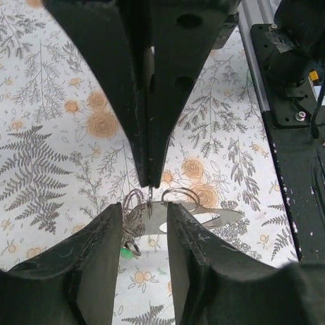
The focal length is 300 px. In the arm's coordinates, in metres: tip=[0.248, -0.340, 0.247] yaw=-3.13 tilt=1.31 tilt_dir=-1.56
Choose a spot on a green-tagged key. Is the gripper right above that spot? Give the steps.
Green-tagged key: pixel (128, 252)
Where the gripper would land: (140, 271)
Gap right in the image ~ -0.014 m
Gap up in the image ~ 0.020 m
Image right, in the arm's axes = (cos(yaw), sin(yaw)) = (cos(-3.13), sin(-3.13)) = (-1.000, -0.012)
Image up, in the arm's axes = (-sin(yaw), cos(yaw)) = (0.012, -1.000)
Move = gap right * image right + gap up * image up = -0.014 * (-1.000, -0.012) + 0.020 * (0.012, -1.000) = (0.014, -0.020) m
Goal = tip + move = (0.248, -0.340) + (0.014, -0.020) = (0.262, -0.360) m
Distance to move = sqrt(0.014**2 + (-0.020)**2) = 0.024 m
Lined up (within 0.02 m)? 0.024 >= 0.02, so no
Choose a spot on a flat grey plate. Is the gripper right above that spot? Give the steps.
Flat grey plate: pixel (220, 215)
Where the gripper would land: (140, 271)
Gap right in the image ~ 0.103 m
Gap up in the image ~ 0.070 m
Image right, in the arm's axes = (cos(yaw), sin(yaw)) = (cos(-3.13), sin(-3.13)) = (-1.000, -0.012)
Image up, in the arm's axes = (-sin(yaw), cos(yaw)) = (0.012, -1.000)
Move = gap right * image right + gap up * image up = 0.103 * (-1.000, -0.012) + 0.070 * (0.012, -1.000) = (-0.102, -0.071) m
Goal = tip + move = (0.248, -0.340) + (-0.102, -0.071) = (0.146, -0.411) m
Distance to move = sqrt((-0.102)**2 + (-0.071)**2) = 0.124 m
Lined up (within 0.02 m)? 0.124 >= 0.02, so no
